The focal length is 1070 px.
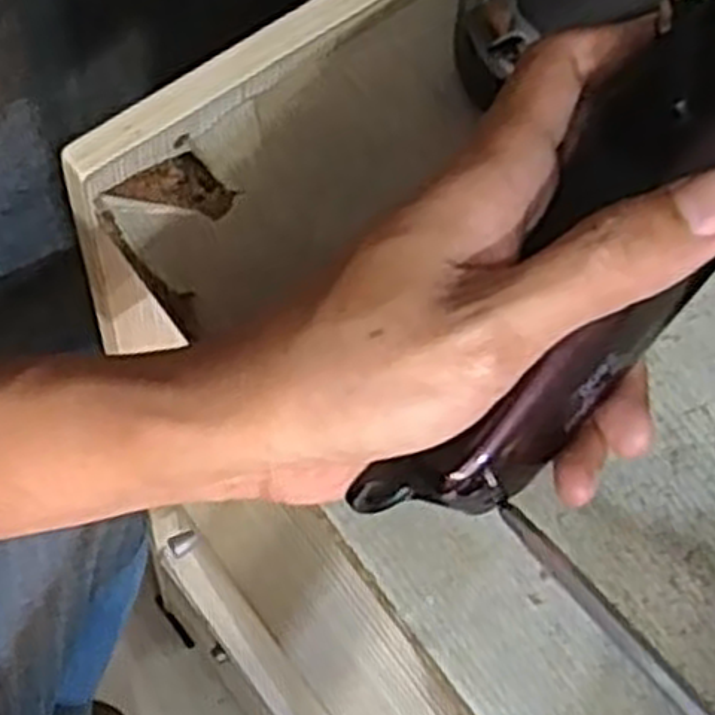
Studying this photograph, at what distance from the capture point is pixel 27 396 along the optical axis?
0.29 meters

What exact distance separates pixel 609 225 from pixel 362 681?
14.54 inches

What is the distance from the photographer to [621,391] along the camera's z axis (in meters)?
0.30

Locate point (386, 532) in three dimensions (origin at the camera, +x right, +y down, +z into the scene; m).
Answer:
(0.008, 0.053, 0.320)

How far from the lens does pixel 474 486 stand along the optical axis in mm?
291

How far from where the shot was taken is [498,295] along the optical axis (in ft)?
0.86

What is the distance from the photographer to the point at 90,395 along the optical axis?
11.26 inches

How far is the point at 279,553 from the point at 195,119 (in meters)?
0.30

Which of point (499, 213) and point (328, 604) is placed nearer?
point (499, 213)

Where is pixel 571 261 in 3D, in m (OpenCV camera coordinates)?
(0.048, -0.021, 0.264)

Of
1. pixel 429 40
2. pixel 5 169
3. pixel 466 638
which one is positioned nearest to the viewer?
pixel 466 638

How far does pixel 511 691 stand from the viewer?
30.7cm

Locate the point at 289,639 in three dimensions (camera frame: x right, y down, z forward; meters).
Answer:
(-0.037, 0.155, 0.575)

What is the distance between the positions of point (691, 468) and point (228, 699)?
92.3 cm

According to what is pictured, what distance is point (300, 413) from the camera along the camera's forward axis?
0.875 ft

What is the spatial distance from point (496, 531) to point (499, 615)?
2.5cm

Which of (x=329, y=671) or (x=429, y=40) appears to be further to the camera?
(x=329, y=671)

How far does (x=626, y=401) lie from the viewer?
302 mm

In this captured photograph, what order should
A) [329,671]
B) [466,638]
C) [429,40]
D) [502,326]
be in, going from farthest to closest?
1. [329,671]
2. [429,40]
3. [466,638]
4. [502,326]

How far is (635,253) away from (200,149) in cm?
16.0

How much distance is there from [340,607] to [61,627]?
18.9 cm

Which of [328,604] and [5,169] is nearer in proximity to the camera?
[328,604]

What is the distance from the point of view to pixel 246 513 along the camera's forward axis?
593mm
